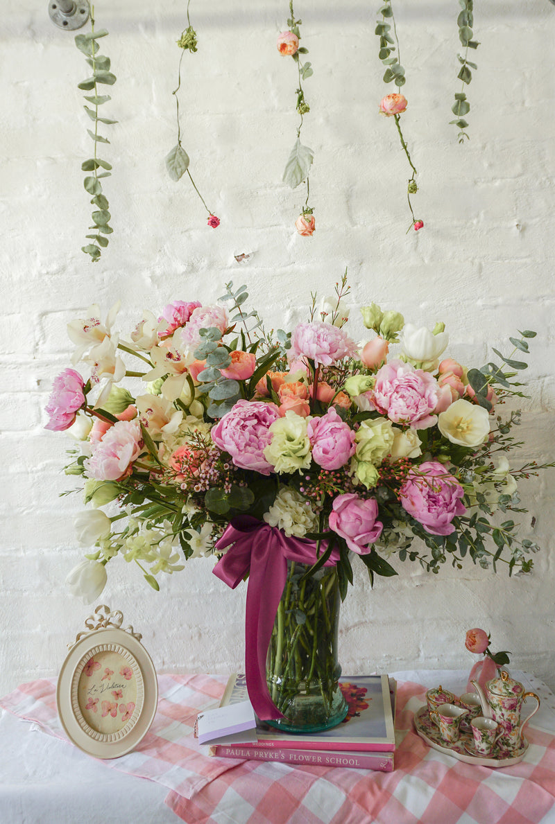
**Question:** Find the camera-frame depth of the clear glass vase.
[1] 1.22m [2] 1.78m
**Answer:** [1]

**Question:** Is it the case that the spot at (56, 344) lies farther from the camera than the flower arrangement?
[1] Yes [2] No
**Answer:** [1]

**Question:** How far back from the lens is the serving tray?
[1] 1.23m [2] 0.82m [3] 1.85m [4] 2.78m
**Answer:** [1]

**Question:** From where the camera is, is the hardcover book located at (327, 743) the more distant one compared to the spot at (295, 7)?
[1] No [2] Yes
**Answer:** [1]

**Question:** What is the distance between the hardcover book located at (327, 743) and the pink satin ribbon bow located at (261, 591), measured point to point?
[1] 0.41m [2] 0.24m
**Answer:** [2]

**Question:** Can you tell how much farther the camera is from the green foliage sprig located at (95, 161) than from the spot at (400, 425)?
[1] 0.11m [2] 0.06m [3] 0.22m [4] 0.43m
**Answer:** [3]

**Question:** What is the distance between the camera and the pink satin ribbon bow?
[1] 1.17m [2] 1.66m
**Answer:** [1]

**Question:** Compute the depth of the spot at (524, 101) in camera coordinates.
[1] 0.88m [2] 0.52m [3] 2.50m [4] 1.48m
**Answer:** [4]

